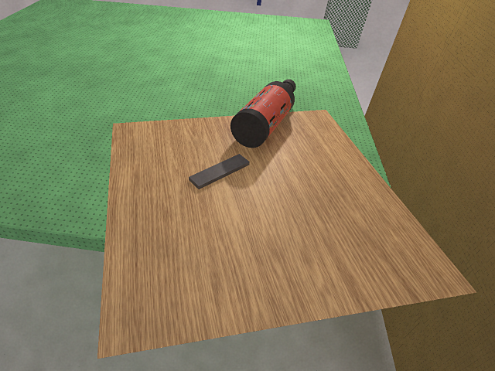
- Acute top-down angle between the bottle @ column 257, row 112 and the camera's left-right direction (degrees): 64°
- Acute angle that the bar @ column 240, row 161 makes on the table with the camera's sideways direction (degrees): 42°
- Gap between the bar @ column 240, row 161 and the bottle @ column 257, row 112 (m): 0.032 m
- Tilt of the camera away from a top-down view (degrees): 48°
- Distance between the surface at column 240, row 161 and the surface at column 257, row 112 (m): 0.085 m
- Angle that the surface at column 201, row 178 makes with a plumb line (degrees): 90°
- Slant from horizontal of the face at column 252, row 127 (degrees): 90°
